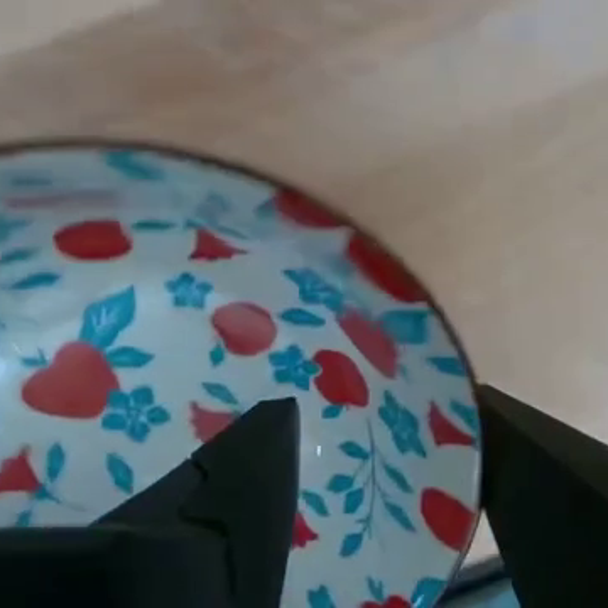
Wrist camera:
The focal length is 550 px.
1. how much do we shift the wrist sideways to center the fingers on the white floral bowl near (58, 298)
2.9 inches left.
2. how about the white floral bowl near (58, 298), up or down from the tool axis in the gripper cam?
Up.
